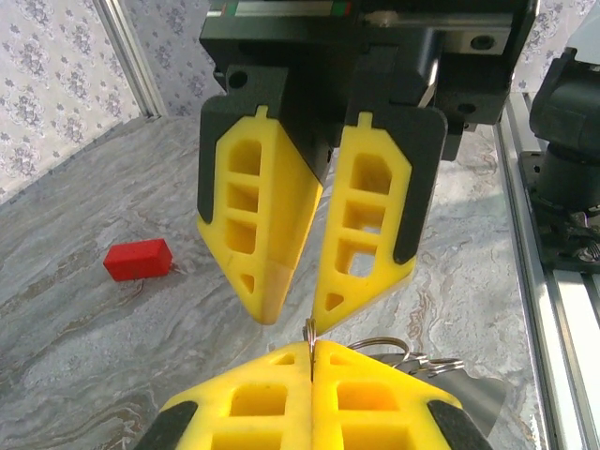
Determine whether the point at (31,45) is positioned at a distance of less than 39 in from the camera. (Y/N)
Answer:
Y
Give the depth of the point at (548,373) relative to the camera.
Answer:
Close to 10.3 in.
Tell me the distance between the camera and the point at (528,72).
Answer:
Looks like 23.3 in.
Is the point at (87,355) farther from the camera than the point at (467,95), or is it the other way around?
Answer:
The point at (87,355) is deeper.
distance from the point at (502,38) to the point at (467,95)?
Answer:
Somewhere around 0.8 in.
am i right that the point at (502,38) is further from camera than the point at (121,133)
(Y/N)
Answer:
N
